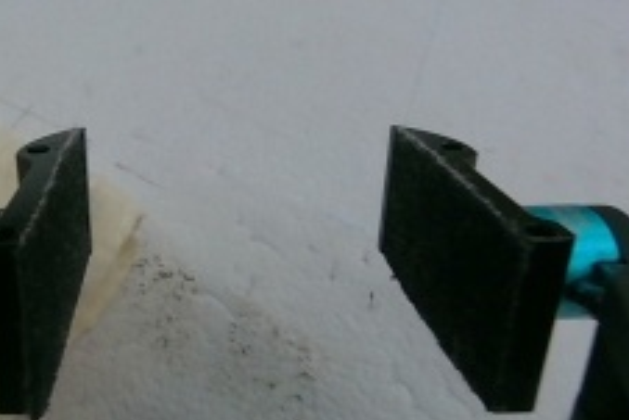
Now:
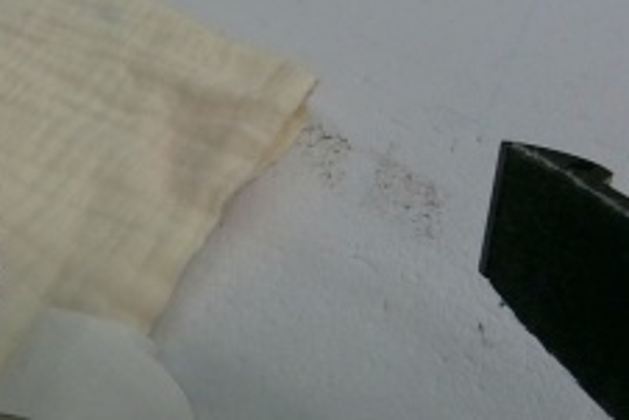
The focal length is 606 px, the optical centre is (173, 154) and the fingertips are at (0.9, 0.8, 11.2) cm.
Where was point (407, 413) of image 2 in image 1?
out of view
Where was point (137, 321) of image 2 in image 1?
out of view
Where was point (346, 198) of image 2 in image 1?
[189, 379]
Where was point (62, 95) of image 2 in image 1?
out of view
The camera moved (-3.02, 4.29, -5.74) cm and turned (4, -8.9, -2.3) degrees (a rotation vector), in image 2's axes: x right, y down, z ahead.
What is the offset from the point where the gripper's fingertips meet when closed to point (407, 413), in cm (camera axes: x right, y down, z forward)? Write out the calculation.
In image 1: out of view, so can't triangulate
Depth ≈ 14.0 cm
Right of the camera = (x - centre x) × depth / focal length = (407 - 173) × 14.0 / 606 = 5.4 cm
Down from the camera = (y - centre y) × depth / focal length = (413 - 154) × 14.0 / 606 = 6.0 cm
From the fingertips = (right, down, depth) - fingertips = (5.4, 6.0, 14.0) - (0.9, 0.8, 11.2) = (4.5, 5.2, 2.8) cm
If I closed now, would that point be between the fingertips? no
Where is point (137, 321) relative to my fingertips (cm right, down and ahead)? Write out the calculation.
In image 1: out of view, so can't triangulate
Depth ≈ 15.4 cm
Right of the camera = (x - centre x) × depth / focal length = (137 - 173) × 15.4 / 606 = -0.9 cm
Down from the camera = (y - centre y) × depth / focal length = (321 - 154) × 15.4 / 606 = 4.2 cm
From the fingertips = (right, down, depth) - fingertips = (-0.9, 4.2, 15.4) - (0.9, 0.8, 11.2) = (-1.8, 3.4, 4.2) cm
If I closed now, would that point be between the fingertips? no
